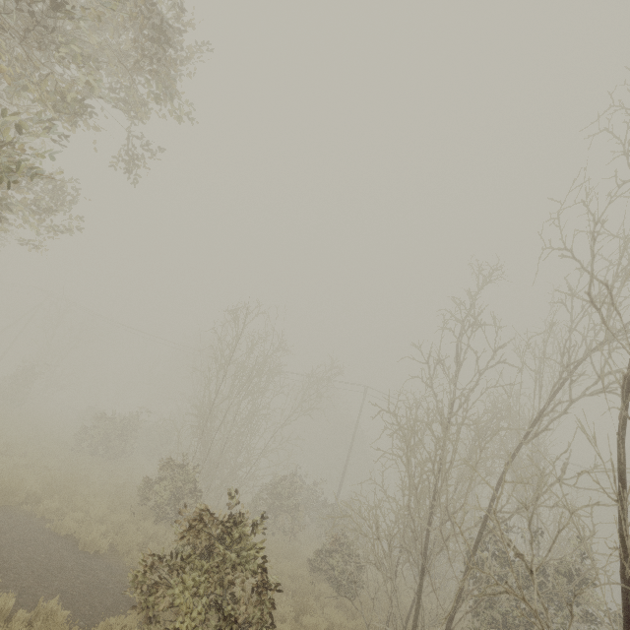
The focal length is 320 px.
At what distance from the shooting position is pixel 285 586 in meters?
10.5

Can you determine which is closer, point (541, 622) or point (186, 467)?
point (541, 622)

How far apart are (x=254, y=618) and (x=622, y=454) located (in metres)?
6.29

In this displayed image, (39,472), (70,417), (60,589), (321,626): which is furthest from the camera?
(70,417)

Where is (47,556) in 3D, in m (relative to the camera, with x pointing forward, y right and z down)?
(7.78, -6.60, 5.97)

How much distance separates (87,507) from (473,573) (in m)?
12.6

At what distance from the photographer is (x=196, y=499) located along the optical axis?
40.2 ft

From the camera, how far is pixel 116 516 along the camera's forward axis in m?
10.6

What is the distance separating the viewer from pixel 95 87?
5523 millimetres

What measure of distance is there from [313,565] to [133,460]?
16449 millimetres

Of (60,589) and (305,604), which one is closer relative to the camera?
(60,589)

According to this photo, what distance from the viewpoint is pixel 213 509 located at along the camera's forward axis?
16.6m

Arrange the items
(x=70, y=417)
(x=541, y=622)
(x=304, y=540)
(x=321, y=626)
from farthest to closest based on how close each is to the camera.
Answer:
(x=70, y=417) > (x=304, y=540) > (x=321, y=626) > (x=541, y=622)

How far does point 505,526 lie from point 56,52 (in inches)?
588

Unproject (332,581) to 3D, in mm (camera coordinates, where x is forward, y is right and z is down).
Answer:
(11820, 646, 9992)

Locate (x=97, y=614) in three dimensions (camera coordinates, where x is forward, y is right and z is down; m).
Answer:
(6.42, -4.42, 6.11)

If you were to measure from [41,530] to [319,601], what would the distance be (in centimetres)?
874

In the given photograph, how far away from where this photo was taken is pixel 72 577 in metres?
7.33

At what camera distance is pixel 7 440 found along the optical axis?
15.5 metres

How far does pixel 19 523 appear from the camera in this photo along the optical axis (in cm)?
885

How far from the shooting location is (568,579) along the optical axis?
863cm

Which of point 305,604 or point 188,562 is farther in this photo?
point 305,604
